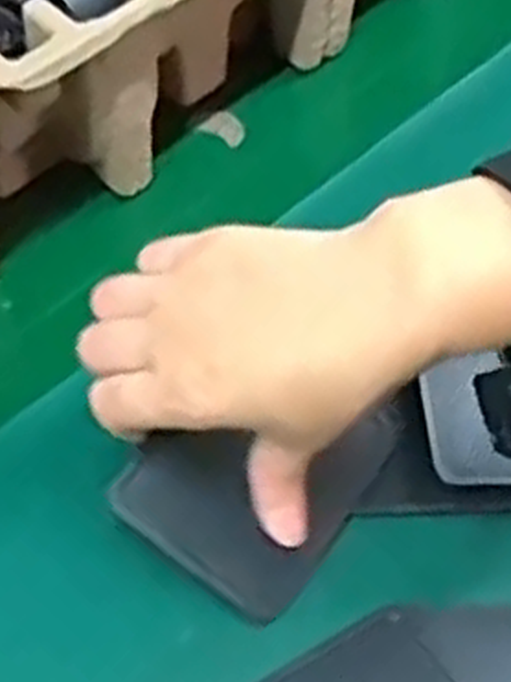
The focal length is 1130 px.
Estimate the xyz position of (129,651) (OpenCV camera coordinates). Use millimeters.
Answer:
(-51, 125, 447)

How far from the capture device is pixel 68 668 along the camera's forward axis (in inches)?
17.35

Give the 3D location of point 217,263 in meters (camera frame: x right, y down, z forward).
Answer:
(-0.013, -0.025, 0.387)

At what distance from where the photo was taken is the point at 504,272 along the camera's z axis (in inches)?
13.23

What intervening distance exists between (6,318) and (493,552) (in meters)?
0.24

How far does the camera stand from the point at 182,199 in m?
0.57

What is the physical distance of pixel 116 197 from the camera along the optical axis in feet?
1.82

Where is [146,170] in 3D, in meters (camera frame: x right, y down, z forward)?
(-0.051, -0.079, 0.548)

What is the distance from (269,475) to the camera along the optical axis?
41.3cm

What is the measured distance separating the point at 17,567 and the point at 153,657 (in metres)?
0.07

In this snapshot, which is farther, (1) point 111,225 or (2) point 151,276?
(1) point 111,225

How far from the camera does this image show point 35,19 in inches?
18.49

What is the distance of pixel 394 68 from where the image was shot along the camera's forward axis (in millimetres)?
648

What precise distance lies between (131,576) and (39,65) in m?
0.21

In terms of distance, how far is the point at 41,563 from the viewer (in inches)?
18.04

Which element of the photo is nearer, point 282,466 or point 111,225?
point 282,466

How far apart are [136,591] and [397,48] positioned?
349 millimetres

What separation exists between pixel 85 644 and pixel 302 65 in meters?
0.32

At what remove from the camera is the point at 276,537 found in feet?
1.38

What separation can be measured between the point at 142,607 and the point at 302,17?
30.9cm
